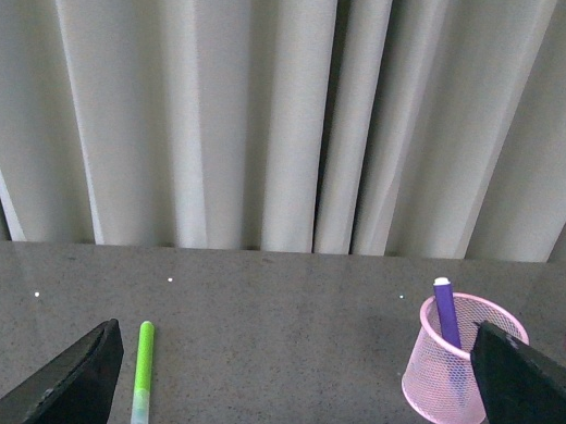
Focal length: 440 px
How big is the sideways gap from the hand to the green marker seen at column 143, row 366, and which way? Give it in centimeters. No need to be exact. Use a full sentence. The horizontal offset in the image from the tool tip to the green marker seen at column 143, row 366 is 12 centimeters left.
By how much should the gripper move forward to bring its tips level with the purple pen seen at column 443, row 287? Give it in centimeters. No need to be exact. Use a full sentence. The gripper's remaining advance to be level with the purple pen seen at column 443, row 287 is 25 centimeters.
What's the left-right separation from the fingertips to the purple pen seen at column 443, row 287? Give it in centimeters. No need to be exact. Use a full sentence. The lateral move that lines the hand up with the purple pen seen at column 443, row 287 is 17 centimeters right.
tcp to the green marker seen at column 143, row 366 along the approach axis, how far
Give it in centimeters. No need to be exact. Use a full sentence. The remaining forward travel before the fingers are even with the green marker seen at column 143, row 366 is 24 centimeters.
For the gripper to line up with the green marker seen at column 143, row 366, what vertical move in the end effector's frame is needed? Give it in centimeters. No need to be exact. Use a full sentence. In the gripper frame, the vertical correction needed to align with the green marker seen at column 143, row 366 is 25 centimeters down.
